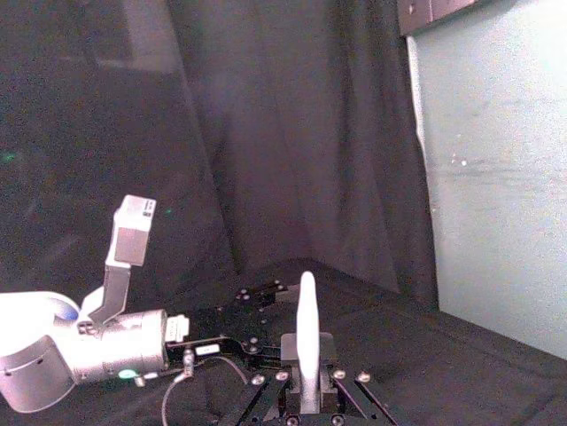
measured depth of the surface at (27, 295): 13.3 inches.
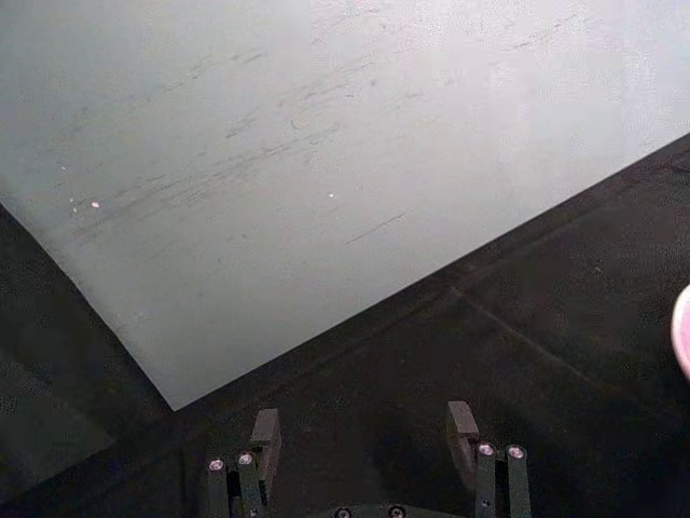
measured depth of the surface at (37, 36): 20.7 inches.
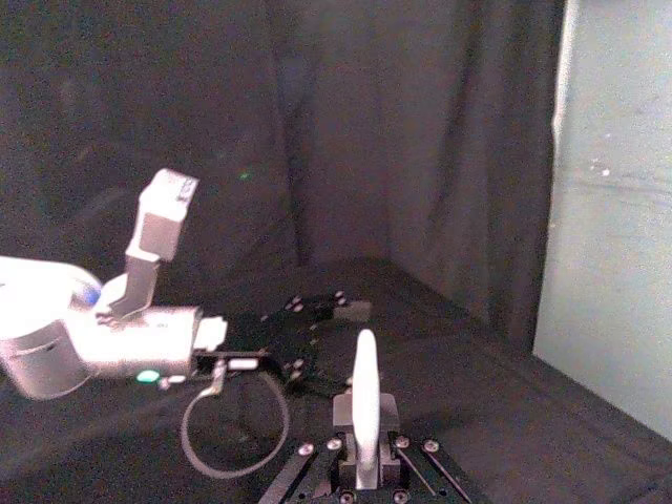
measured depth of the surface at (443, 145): 30.7 inches.
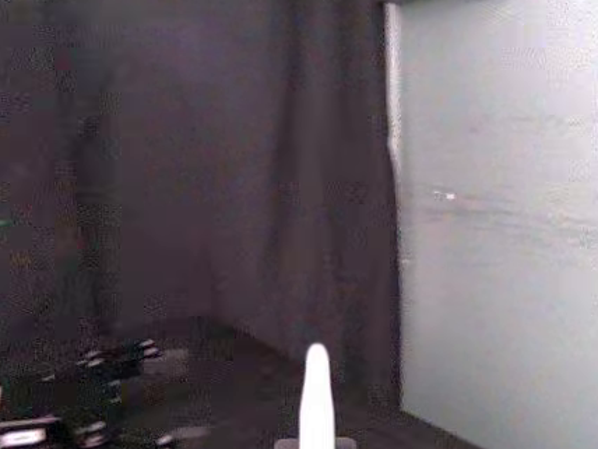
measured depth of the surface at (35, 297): 29.4 inches.
